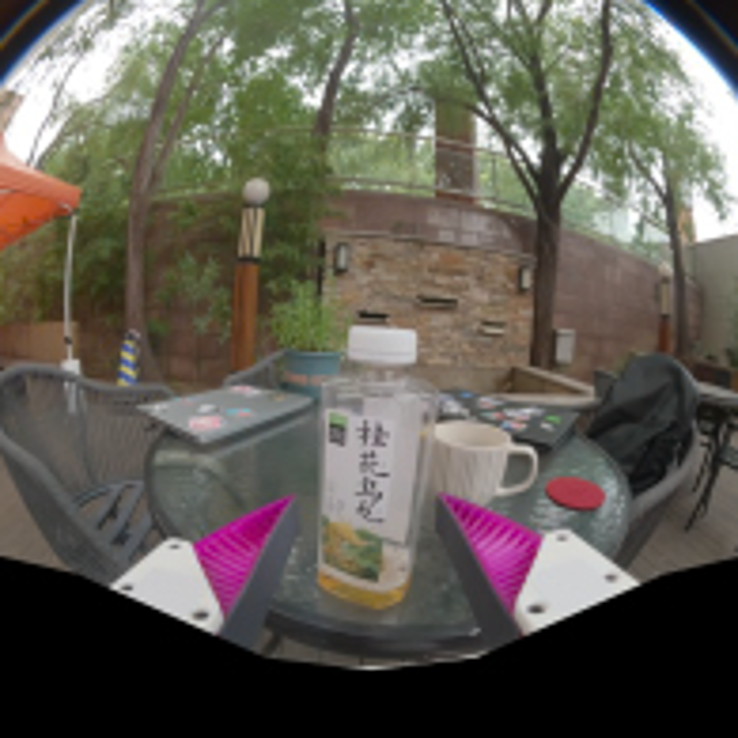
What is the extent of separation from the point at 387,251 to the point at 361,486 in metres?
3.323

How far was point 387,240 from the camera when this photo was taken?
126.30 inches

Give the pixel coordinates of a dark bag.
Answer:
(645,418)

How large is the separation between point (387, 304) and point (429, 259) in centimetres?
67.3

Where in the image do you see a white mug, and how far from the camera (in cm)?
(474,463), 28.6 cm

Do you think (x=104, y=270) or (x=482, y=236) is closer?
(x=104, y=270)

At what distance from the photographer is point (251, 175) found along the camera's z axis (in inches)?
96.03

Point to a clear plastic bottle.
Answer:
(372, 471)

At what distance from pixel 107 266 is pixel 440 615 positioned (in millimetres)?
3519

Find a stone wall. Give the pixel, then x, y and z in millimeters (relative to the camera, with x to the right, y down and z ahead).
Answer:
(440,281), at (768, -933, 3404)

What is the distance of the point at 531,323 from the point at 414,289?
157.4 centimetres

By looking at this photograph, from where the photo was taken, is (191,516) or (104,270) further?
(104,270)

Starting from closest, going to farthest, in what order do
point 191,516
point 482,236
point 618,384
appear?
point 191,516, point 618,384, point 482,236

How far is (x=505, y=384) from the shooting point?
12.255 ft

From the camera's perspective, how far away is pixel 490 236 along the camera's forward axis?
11.124ft

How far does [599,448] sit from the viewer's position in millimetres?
470

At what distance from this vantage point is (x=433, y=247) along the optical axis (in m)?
3.314

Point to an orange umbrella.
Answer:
[1,202]

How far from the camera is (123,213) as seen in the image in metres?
2.187

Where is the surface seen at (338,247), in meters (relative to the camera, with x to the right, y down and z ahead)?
(-0.304, -1.206, 3.137)

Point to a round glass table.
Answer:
(217, 486)

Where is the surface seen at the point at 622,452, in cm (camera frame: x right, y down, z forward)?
(53.8, 17.7, 52.8)

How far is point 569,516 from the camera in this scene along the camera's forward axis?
27.8 centimetres
